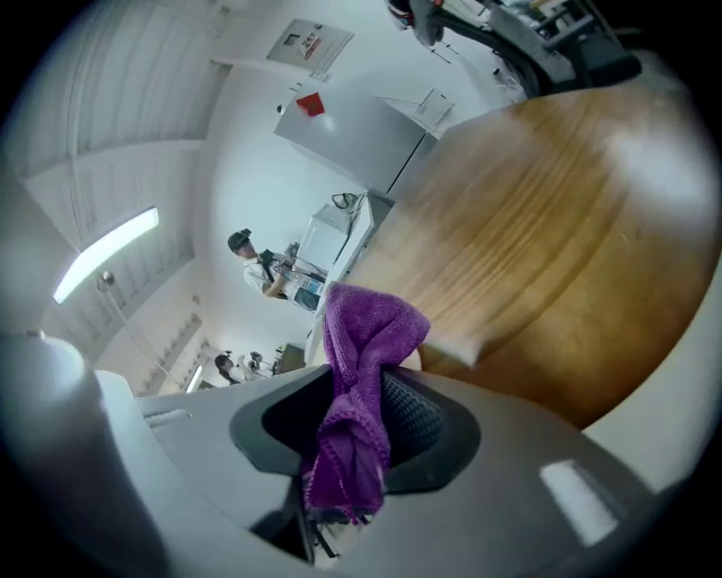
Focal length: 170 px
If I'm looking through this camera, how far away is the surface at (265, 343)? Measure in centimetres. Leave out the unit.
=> 340.7
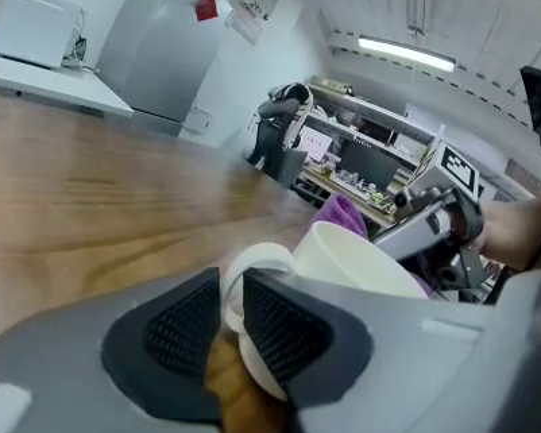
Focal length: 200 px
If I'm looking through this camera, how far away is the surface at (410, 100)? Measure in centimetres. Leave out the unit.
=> 286.1
